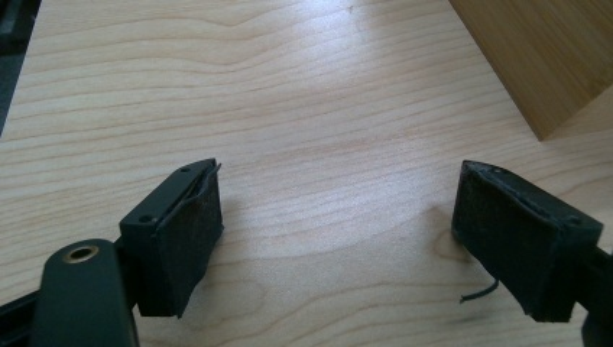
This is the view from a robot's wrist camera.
The estimated depth of the point at <198, 234> from the camera is 7.5 cm.
How much farther the point at <346, 126> is than the point at <467, 178> from the camera: 3.7 cm.
From the camera's viewpoint, the closer of the point at <278, 247> and the point at <187, 284> is the point at <187, 284>.
The point at <443, 304> appears at a camera distance of 9.1 cm.
